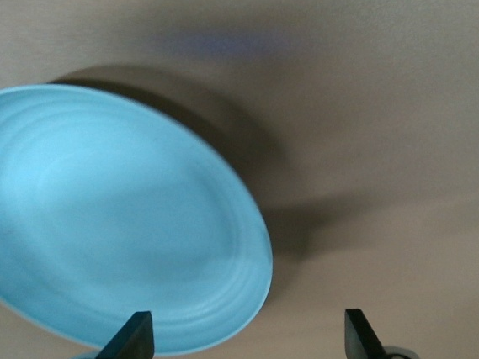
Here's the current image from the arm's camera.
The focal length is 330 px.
For a straight-on approach to the blue plate seen at (126,217), what lateral and vertical repositioning does the gripper need first, in centimeters? Roughly is fine. Answer: left by 8 cm, then up by 4 cm
From the fingertips, how far forward (along the gripper axis) is the blue plate seen at (126,217), in centimeters? Roughly is fine. Answer: 5 cm
